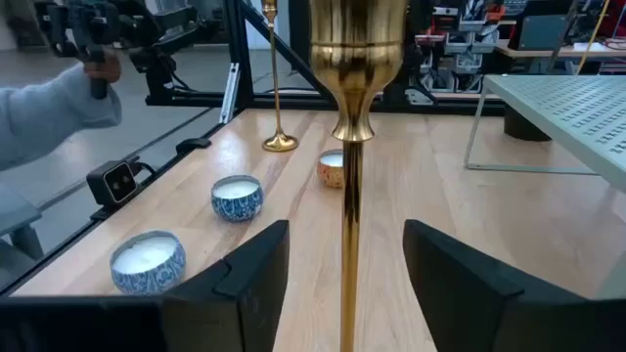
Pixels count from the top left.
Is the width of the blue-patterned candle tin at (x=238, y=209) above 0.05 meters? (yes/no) yes
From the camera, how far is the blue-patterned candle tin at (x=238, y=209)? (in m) 0.367 meters
